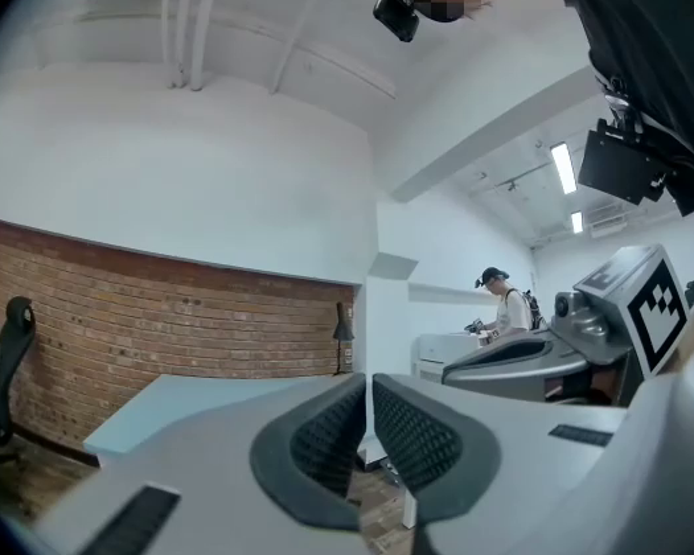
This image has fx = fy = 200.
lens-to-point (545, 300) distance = 3.94 m.
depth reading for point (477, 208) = 2.84 m.
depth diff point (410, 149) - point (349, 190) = -0.29 m.
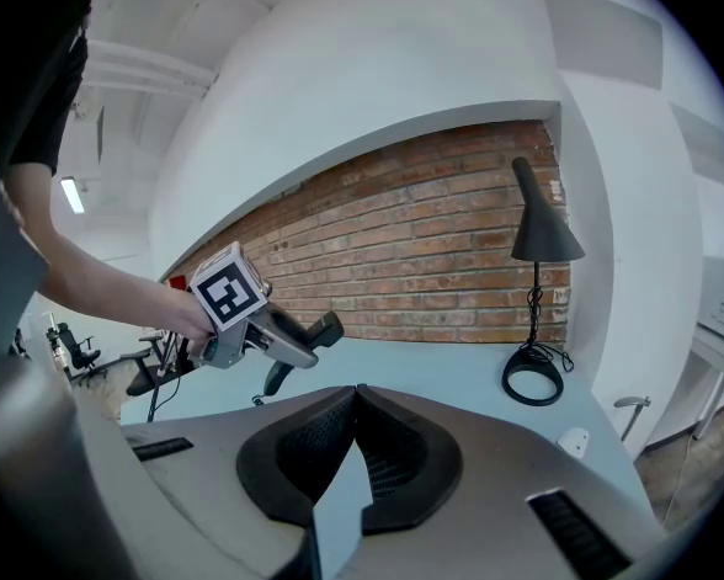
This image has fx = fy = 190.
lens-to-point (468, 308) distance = 0.53 m.
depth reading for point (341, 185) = 0.64 m.
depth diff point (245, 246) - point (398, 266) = 0.37 m.
